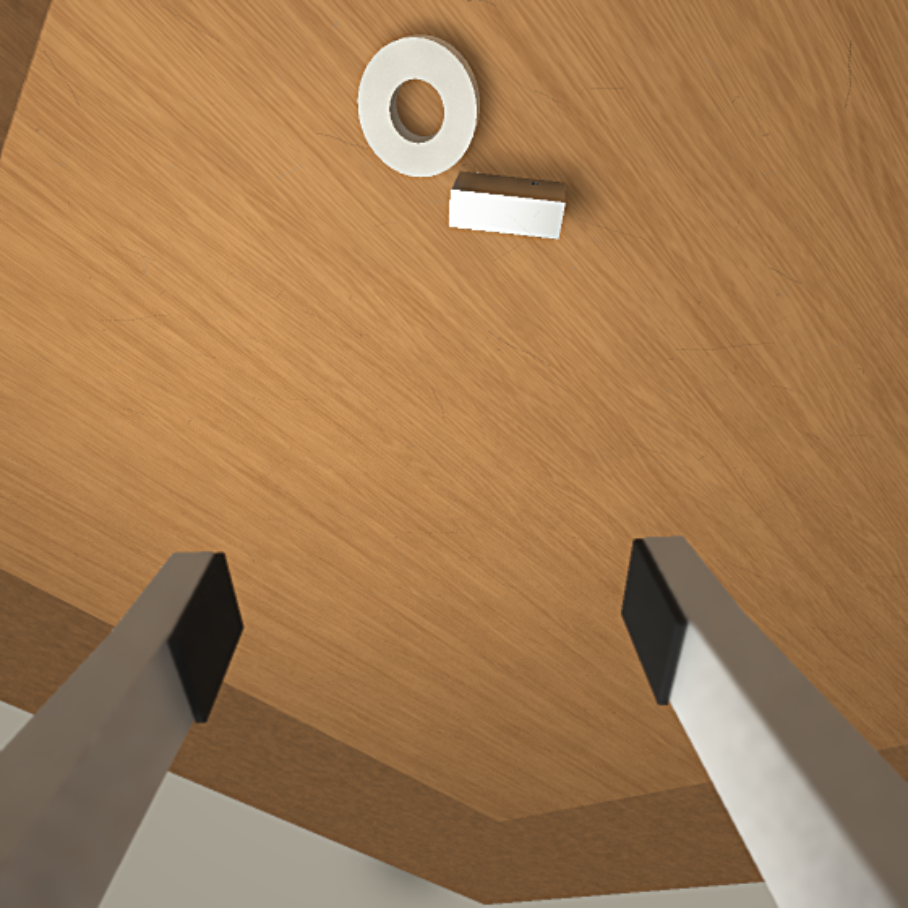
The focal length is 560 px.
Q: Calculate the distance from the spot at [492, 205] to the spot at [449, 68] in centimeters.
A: 7.3
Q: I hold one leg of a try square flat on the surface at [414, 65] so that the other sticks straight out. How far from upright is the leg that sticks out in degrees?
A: 0
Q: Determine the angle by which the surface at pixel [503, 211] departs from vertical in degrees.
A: 90
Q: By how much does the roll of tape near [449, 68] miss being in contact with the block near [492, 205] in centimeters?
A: 0.7
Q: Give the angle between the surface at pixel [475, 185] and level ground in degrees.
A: 89
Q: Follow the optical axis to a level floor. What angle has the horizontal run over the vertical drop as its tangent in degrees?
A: 41
